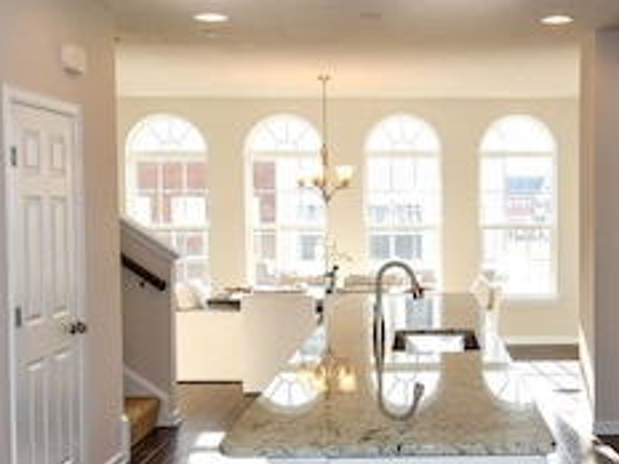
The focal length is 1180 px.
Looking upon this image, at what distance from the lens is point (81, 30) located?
20.5ft

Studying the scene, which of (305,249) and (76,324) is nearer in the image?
(76,324)

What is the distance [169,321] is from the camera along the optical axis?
860 cm

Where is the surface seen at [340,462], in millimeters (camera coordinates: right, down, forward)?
(80, 606, 3073)

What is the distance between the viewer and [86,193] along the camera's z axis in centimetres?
623

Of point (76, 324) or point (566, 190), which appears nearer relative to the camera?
point (76, 324)

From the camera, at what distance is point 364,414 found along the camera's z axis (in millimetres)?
3303

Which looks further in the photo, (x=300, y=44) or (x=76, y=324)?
(x=300, y=44)

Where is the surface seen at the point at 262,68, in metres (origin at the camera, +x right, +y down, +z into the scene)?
(-0.37, -1.33, 9.87)

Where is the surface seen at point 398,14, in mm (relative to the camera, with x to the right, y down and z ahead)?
(528, -1256, 6976)

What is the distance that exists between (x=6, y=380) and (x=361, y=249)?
788cm

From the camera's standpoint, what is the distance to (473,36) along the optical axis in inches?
307

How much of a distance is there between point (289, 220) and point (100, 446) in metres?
6.52

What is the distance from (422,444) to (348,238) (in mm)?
9793

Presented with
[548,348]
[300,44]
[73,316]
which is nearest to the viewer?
[73,316]

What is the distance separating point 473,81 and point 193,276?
3768mm

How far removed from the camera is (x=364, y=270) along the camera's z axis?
12.6m

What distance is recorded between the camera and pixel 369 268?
12625 mm

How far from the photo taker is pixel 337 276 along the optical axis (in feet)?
37.2

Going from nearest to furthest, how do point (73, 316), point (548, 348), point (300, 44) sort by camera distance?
point (73, 316) → point (300, 44) → point (548, 348)

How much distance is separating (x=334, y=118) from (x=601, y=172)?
18.0ft

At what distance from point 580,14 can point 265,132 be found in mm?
6204

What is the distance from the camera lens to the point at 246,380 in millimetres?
9802
